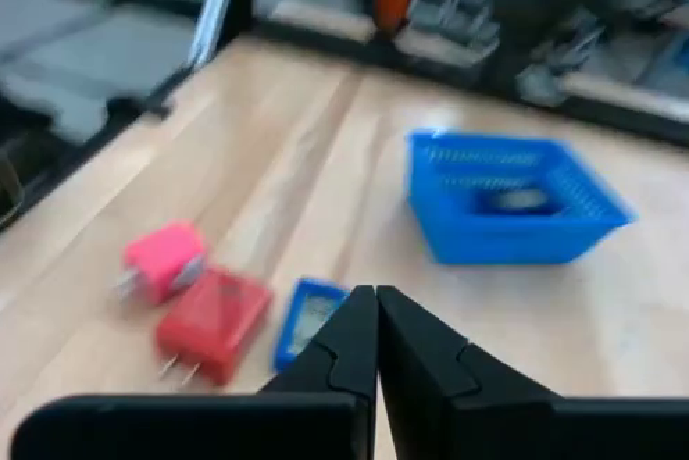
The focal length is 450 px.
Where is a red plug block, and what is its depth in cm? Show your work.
Position in the image: (209, 328)
Endpoints: (187, 364), (239, 277)
Size in pixels = √((239 - 187)² + (364 - 277)²) = 101 px
Real size ≈ 5.7 cm
Depth = focal length · real size / size in pixels = 450 · 5.7 / 101 = 25.4 cm
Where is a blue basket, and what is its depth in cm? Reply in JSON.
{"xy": [464, 166], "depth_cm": 39.8}
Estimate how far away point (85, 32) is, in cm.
236.6
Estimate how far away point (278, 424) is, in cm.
3.5
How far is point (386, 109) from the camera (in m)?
0.530
